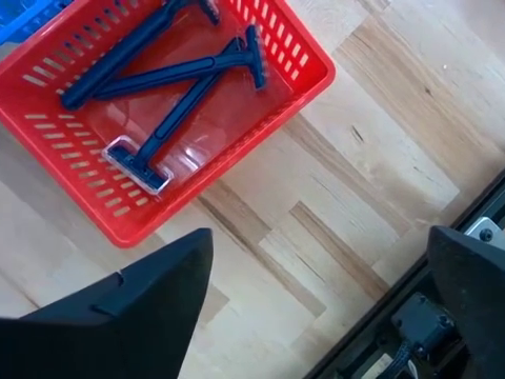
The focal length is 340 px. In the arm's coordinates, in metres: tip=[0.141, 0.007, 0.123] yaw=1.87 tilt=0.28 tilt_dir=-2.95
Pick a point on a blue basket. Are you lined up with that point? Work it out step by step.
Blue basket: pixel (14, 22)
Where the gripper would land: (304, 199)
Offset right in the image ≈ -0.147 m
Offset up in the image ≈ 0.096 m
Image right, in the arm's axes = (cos(yaw), sin(yaw)) = (cos(1.87), sin(1.87)) = (-0.295, 0.956)
Image up, in the arm's axes = (-sin(yaw), cos(yaw)) = (-0.956, -0.295)
Move = offset right · image right + offset up · image up = -0.147 · (-0.295, 0.956) + 0.096 · (-0.956, -0.295) = (-0.048, -0.169) m
Target = tip + move = (0.141, 0.007) + (-0.048, -0.169) = (0.093, -0.162) m
Length of the move = √((-0.048)² + (-0.169)²) = 0.176 m
Lined up (within 0.02 m)? 0.176 ≥ 0.02, so no
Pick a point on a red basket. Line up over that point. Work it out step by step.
Red basket: pixel (64, 137)
Where the gripper would land: (304, 199)
Offset right in the image ≈ -0.144 m
Offset up in the image ≈ 0.041 m
Image right, in the arm's axes = (cos(yaw), sin(yaw)) = (cos(1.87), sin(1.87)) = (-0.295, 0.956)
Image up, in the arm's axes = (-sin(yaw), cos(yaw)) = (-0.956, -0.295)
Move = offset right · image right + offset up · image up = -0.144 · (-0.295, 0.956) + 0.041 · (-0.956, -0.295) = (0.003, -0.150) m
Target = tip + move = (0.141, 0.007) + (0.003, -0.150) = (0.144, -0.143) m
Length of the move = √(0.003² + (-0.150)²) = 0.150 m
Lined up before the move (within 0.02 m)? 0.150 ≥ 0.02, so no
